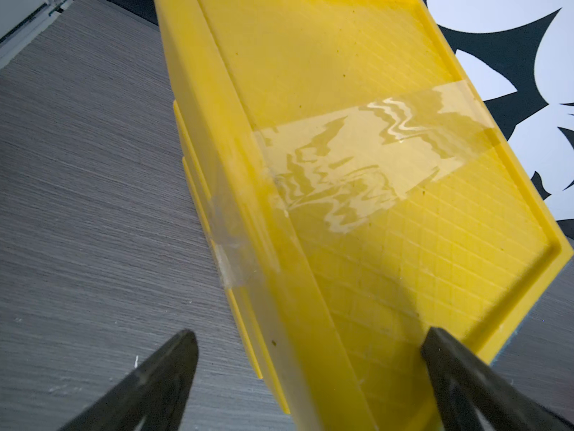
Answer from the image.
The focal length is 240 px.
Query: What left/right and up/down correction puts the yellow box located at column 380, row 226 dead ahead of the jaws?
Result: 0.03 m right and 0.03 m up
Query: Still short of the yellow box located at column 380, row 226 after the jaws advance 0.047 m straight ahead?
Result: No
